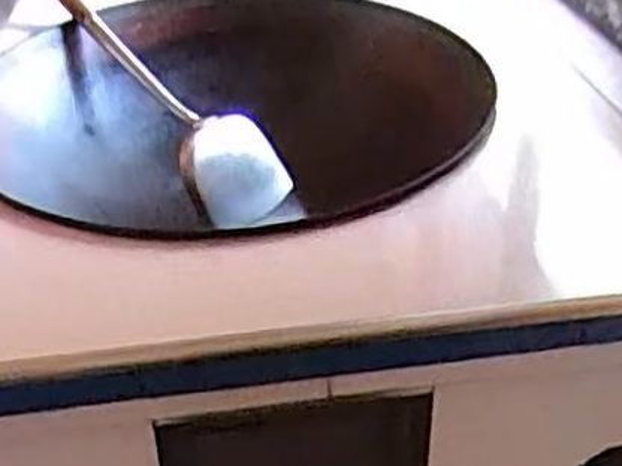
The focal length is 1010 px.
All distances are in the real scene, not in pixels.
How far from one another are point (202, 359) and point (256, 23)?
2.372 feet

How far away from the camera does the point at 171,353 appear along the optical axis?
748mm

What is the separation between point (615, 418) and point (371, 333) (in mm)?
277

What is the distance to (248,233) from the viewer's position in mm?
867

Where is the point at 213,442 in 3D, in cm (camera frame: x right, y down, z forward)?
(-8.8, 18.6, 89.2)

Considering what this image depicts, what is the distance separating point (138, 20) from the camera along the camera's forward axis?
1.35 meters

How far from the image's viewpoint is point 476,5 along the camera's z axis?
128.1 cm

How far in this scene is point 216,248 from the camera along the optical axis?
845 millimetres

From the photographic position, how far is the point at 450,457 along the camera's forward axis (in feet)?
3.06

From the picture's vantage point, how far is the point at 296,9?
135.3cm

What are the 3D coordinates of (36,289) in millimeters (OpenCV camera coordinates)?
(-229, 47, 823)

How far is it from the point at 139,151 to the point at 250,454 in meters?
0.49

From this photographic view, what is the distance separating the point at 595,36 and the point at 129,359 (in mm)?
679

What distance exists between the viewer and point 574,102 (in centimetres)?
116.9

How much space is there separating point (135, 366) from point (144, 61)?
66.7 centimetres

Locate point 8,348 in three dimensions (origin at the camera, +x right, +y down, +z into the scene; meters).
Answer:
(-0.228, 0.087, 0.740)

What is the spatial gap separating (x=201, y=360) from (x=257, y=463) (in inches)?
7.80

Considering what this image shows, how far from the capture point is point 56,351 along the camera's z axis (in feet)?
2.43
